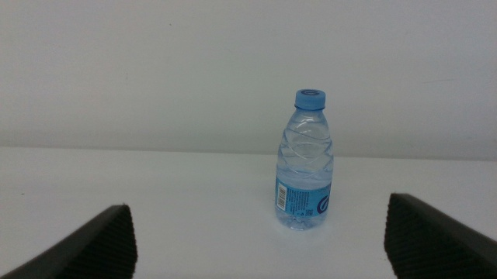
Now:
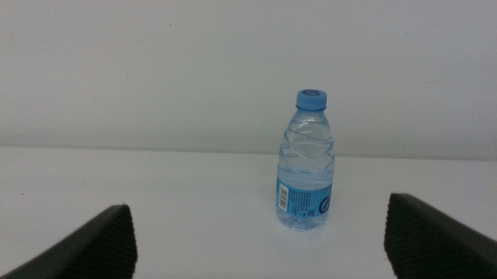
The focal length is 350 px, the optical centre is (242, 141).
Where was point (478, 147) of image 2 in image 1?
[477, 147]
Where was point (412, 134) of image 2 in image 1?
[411, 134]
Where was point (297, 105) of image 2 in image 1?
[296, 105]
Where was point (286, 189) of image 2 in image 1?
[285, 188]
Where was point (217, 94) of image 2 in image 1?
[216, 95]
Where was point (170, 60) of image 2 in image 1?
[169, 61]
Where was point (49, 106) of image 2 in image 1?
[48, 107]
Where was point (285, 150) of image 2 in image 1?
[284, 150]
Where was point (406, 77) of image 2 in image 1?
[405, 77]
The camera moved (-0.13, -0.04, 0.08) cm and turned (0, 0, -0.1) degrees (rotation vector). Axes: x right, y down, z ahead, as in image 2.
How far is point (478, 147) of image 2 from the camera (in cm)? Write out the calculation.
In image 1: (477, 147)
Lens distortion: small
Corrected for the turn = (477, 147) rotated by (0, 0, 0.1) degrees = (477, 147)
Disparity in x = 477 - 478 = -1 px, too small to triangulate
Estimated depth: about 65.3 cm
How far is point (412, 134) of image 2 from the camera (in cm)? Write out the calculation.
In image 1: (411, 134)
Lens distortion: small
Corrected for the turn = (411, 134) rotated by (0, 0, 0.1) degrees = (411, 134)
Disparity in x = 411 - 412 = -1 px, too small to triangulate
Estimated depth: about 64.6 cm
